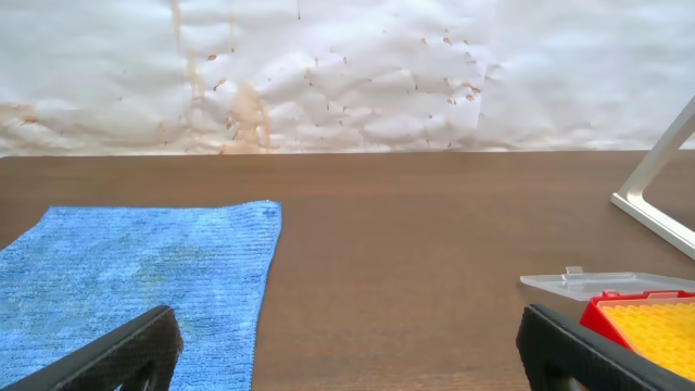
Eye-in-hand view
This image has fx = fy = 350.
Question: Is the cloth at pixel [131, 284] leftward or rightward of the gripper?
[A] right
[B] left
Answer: [B]

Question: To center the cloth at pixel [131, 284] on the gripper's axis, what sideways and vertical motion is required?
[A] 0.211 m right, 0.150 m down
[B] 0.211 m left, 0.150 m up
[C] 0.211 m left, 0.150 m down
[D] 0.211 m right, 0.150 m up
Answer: [C]

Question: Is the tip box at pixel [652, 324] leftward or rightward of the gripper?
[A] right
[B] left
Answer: [A]

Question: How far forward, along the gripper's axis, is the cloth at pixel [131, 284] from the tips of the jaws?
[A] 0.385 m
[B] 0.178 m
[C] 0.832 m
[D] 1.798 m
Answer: [B]

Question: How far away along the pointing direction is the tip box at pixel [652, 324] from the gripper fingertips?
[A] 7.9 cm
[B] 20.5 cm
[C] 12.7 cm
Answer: [C]

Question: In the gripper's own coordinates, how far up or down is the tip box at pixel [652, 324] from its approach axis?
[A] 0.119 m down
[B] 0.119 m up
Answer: [A]

